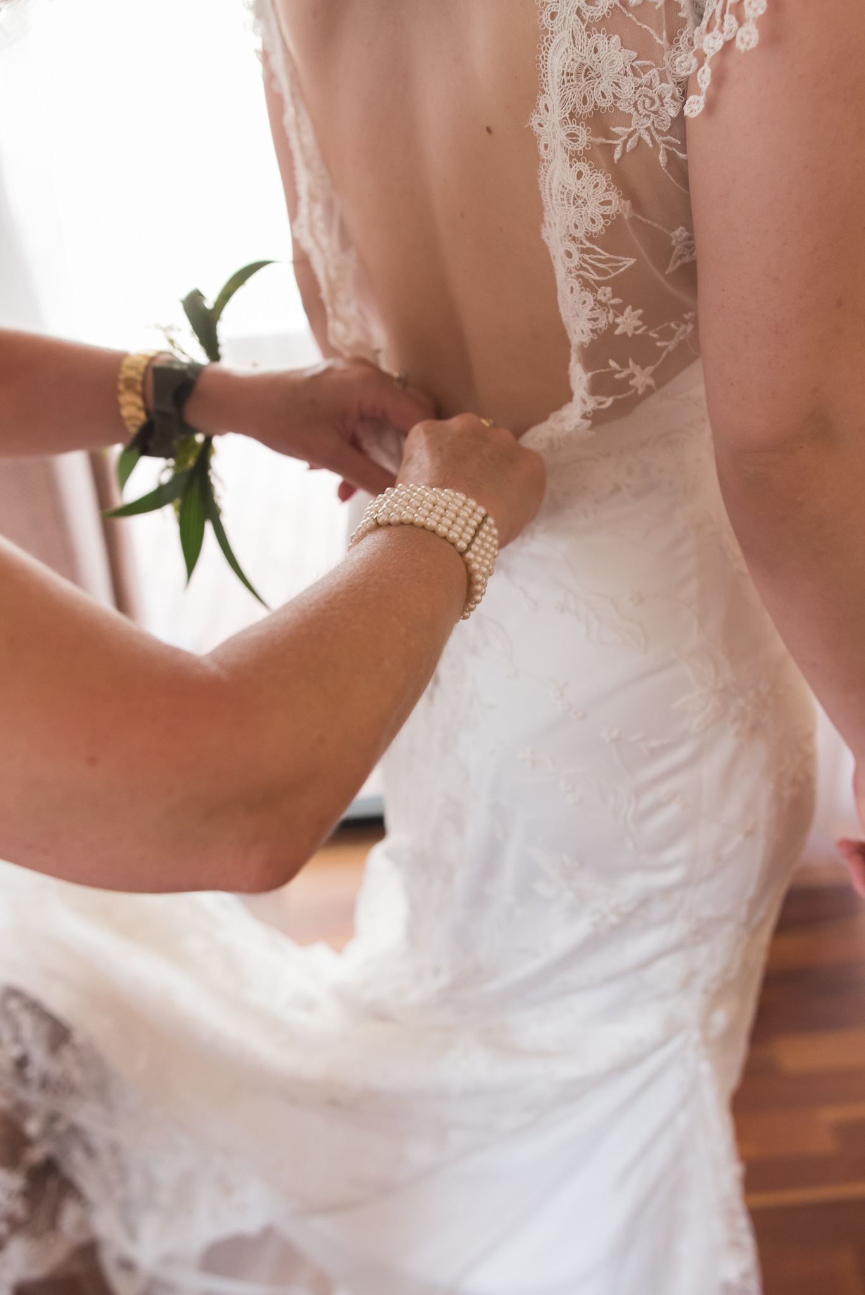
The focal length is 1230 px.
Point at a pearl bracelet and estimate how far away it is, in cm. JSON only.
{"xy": [443, 523], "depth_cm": 54.7}
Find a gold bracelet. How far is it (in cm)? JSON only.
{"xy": [133, 389], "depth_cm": 80.8}
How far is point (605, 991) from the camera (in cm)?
82.7
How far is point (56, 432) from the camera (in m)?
0.822
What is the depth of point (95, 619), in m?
0.457
